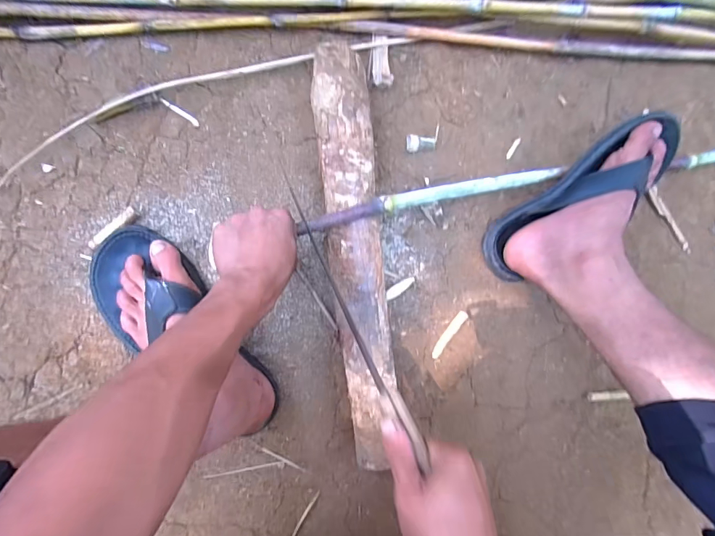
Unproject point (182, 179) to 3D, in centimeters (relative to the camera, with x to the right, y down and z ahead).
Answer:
(-21.2, -10.7, 50.1)

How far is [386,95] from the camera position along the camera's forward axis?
54.0 centimetres

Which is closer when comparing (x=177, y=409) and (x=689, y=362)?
(x=177, y=409)

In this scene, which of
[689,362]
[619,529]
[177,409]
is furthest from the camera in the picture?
[619,529]

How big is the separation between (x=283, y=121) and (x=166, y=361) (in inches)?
13.63

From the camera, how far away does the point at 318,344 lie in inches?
20.88

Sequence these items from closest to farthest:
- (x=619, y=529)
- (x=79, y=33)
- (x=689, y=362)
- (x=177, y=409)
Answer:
(x=177, y=409)
(x=689, y=362)
(x=79, y=33)
(x=619, y=529)

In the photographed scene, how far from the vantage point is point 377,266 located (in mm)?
486

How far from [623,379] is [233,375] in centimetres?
40.2

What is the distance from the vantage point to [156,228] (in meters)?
0.50

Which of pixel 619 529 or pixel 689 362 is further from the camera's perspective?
pixel 619 529

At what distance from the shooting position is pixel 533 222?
0.51 m

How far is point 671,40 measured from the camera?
22.46 inches

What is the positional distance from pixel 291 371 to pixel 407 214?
25.3cm

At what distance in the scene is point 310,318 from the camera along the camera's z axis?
20.80 inches

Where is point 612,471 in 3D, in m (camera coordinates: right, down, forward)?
(0.370, 0.296, 0.602)

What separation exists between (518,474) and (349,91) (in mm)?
553

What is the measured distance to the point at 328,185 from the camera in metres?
0.48

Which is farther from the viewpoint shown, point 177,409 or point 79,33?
point 79,33

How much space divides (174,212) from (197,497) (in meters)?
0.35

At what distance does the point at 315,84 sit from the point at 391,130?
0.385 feet

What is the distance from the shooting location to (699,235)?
614 millimetres

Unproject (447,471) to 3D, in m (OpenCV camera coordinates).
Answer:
(0.069, 0.155, 0.316)
